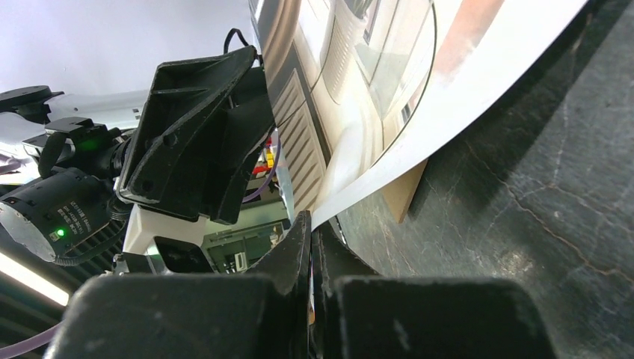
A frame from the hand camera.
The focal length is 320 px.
What is the distance between the camera and the point at (350, 241)? (in mm)
=> roughly 278 millimetres
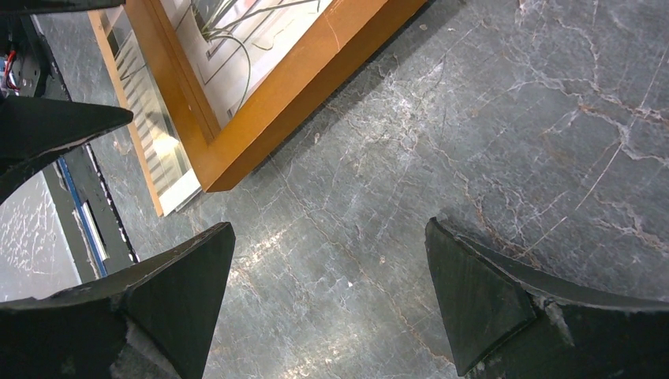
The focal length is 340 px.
What is the distance between the camera and the point at (298, 202)? (in mm)
=> roughly 196 millimetres
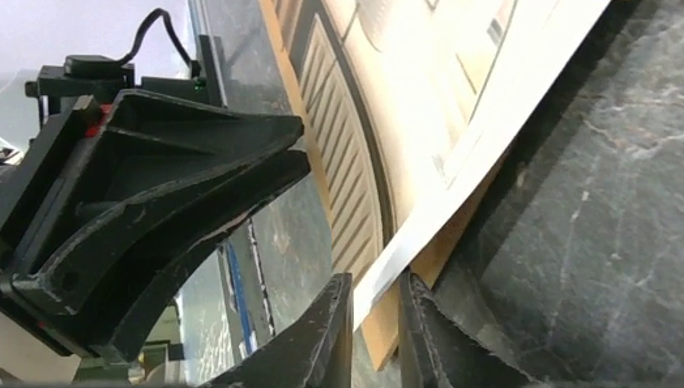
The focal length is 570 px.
What is the distance between the camera and the point at (665, 122)? (in mm)
=> roughly 91 millimetres
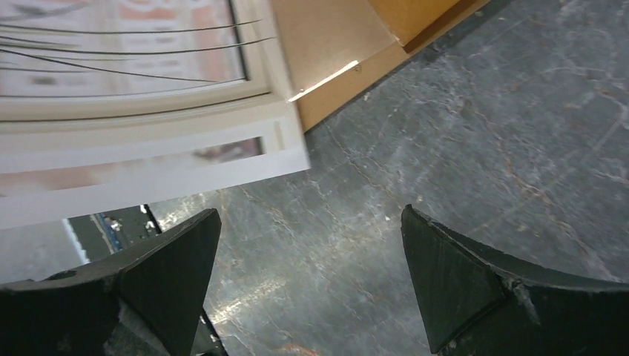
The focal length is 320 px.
What is the distance between the camera and the point at (146, 196)? (in mm)
=> roughly 191 millimetres
